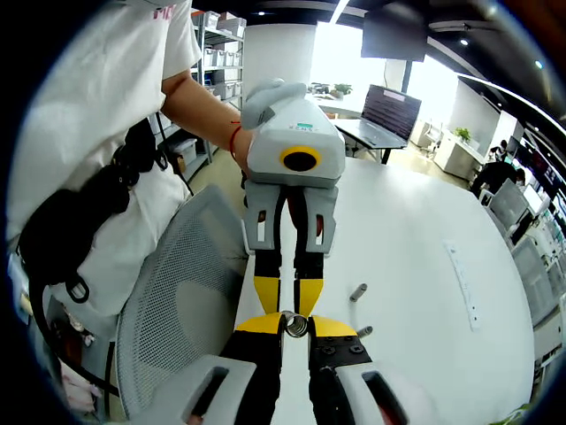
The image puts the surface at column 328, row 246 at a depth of 15.6 centimeters.
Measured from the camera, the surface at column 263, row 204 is 15.8 centimeters away.
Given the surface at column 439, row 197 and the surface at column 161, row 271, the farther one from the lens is the surface at column 439, row 197.
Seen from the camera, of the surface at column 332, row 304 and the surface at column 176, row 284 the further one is the surface at column 332, row 304.
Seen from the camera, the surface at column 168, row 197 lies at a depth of 23.1 centimeters.
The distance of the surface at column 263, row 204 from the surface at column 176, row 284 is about 21.1 centimeters.
